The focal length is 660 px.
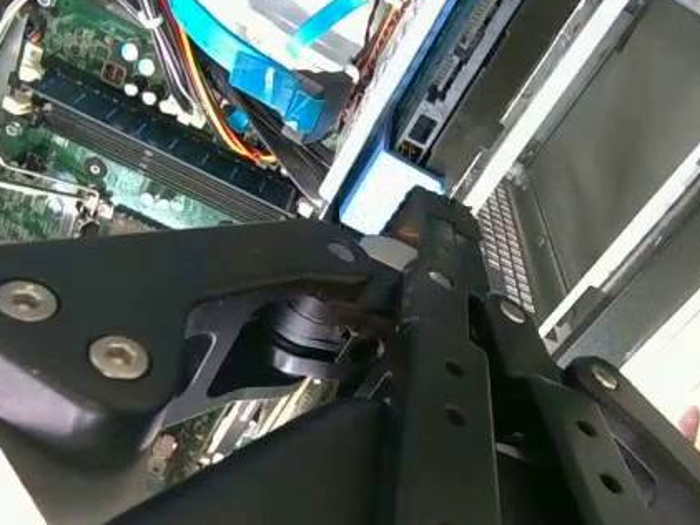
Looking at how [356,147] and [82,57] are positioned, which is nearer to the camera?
[356,147]

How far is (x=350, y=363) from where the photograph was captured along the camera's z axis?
0.11m

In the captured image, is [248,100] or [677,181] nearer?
[677,181]

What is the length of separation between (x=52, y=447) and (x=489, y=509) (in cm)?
4.6

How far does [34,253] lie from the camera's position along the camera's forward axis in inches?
3.17

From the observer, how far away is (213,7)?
322mm

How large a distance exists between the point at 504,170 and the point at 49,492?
15.0 centimetres

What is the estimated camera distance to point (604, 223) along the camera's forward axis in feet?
0.79

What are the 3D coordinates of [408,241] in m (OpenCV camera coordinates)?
(0.012, -0.004, 0.136)

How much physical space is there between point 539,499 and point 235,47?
0.11 metres

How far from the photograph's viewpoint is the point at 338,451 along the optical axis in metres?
0.08

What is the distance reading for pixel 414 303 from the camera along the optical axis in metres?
0.11

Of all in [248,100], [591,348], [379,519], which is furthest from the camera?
[248,100]

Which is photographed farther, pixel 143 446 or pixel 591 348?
pixel 591 348

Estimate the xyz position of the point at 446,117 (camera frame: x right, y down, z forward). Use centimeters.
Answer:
(2.7, -4.0, 18.3)

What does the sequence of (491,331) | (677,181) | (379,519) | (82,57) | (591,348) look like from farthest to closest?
(82,57), (591,348), (677,181), (491,331), (379,519)

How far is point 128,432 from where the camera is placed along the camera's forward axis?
6.9cm

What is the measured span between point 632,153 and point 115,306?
213 mm

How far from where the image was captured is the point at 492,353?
11.3cm

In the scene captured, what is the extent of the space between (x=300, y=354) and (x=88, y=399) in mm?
46

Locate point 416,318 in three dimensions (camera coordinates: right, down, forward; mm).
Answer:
(10, 8, 100)

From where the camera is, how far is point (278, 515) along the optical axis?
0.07 m

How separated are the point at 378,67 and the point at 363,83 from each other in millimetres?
20
